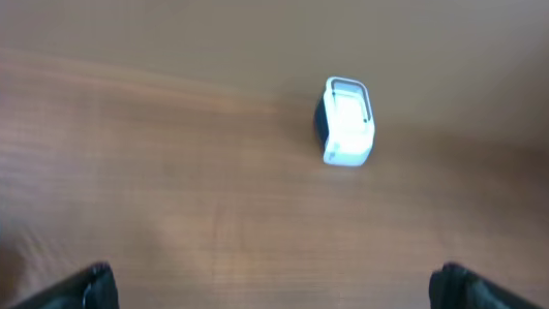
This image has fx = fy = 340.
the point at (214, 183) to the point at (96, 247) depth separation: 11.2 cm
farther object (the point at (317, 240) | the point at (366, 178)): the point at (366, 178)
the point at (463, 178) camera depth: 67.0 cm
